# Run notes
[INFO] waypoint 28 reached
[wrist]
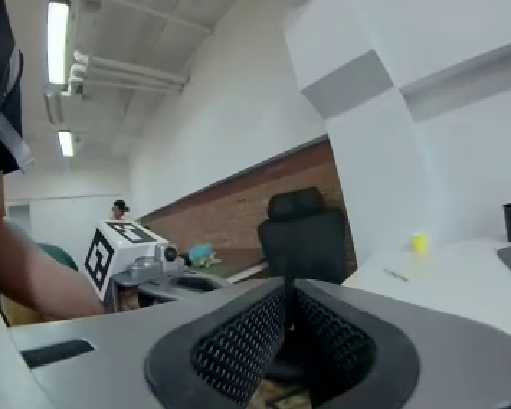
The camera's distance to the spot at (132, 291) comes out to 219 mm.
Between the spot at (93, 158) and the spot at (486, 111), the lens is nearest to the spot at (486, 111).
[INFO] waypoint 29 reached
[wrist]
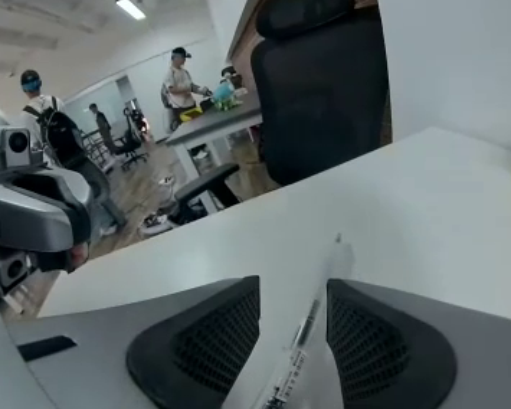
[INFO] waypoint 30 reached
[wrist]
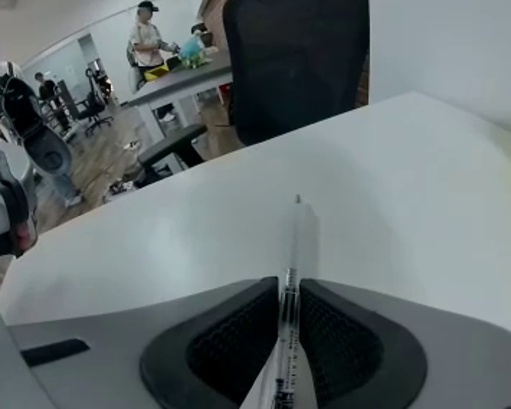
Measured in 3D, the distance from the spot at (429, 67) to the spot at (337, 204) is 262 mm.
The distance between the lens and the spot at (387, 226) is 126 mm.
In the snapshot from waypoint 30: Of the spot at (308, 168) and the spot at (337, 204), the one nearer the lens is the spot at (337, 204).
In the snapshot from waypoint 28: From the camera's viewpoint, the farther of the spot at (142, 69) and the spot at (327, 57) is the spot at (142, 69).
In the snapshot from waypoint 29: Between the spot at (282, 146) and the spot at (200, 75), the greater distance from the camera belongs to the spot at (200, 75).
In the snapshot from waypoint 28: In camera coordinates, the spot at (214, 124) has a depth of 1941 mm.
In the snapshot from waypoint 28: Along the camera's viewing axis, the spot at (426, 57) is 618 mm out.
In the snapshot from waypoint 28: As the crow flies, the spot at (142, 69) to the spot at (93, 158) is 3301 mm.
